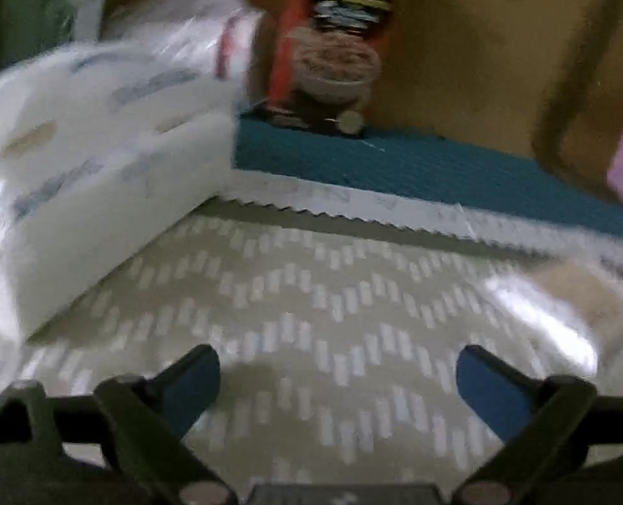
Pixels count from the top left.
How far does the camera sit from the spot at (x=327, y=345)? 17.6 cm
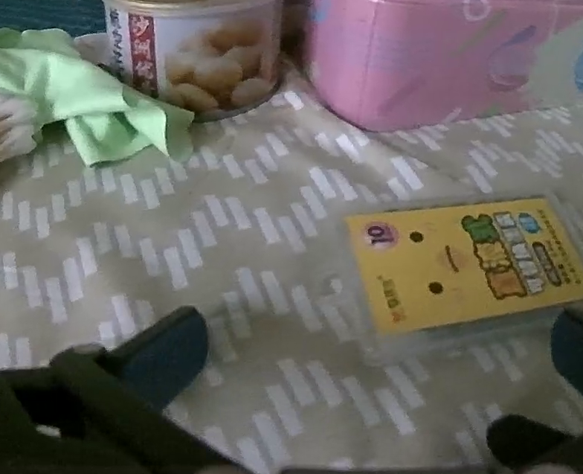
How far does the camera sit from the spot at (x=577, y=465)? 5.9 cm
